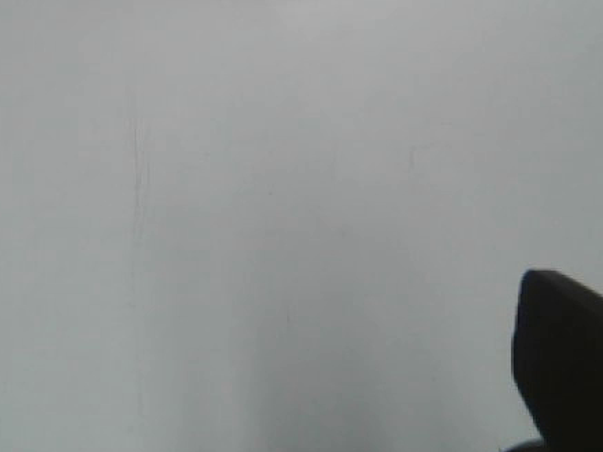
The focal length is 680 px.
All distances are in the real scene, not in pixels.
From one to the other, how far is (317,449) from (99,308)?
141 mm

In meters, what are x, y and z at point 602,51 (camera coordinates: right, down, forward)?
(0.205, -0.120, 0.474)

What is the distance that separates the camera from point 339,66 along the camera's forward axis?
1.526 ft

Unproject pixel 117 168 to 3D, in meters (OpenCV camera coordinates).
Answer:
(-0.118, -0.037, 0.425)

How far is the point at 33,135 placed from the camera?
1.425 ft

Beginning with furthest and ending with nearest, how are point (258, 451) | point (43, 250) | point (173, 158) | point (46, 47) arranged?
point (46, 47)
point (173, 158)
point (43, 250)
point (258, 451)

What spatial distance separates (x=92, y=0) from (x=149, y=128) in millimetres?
129

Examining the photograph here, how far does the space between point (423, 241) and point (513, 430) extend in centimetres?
10.9

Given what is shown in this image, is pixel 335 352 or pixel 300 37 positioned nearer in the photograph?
pixel 335 352

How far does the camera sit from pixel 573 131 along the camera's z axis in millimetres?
444

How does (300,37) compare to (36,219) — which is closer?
(36,219)

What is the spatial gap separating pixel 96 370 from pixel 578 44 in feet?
1.242

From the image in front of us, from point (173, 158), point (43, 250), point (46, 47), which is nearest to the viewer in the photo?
point (43, 250)

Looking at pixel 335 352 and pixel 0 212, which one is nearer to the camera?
pixel 335 352

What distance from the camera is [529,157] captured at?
435mm

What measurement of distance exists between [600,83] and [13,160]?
38.9cm

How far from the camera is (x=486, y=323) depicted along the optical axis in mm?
386

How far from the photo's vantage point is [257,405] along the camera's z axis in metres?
0.362

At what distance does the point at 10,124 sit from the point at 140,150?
0.092 meters

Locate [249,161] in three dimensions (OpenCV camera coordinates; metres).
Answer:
(-0.033, -0.041, 0.429)

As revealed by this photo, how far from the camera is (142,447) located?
1.151ft

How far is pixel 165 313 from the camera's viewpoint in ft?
1.255

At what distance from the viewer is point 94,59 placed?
1.521 ft
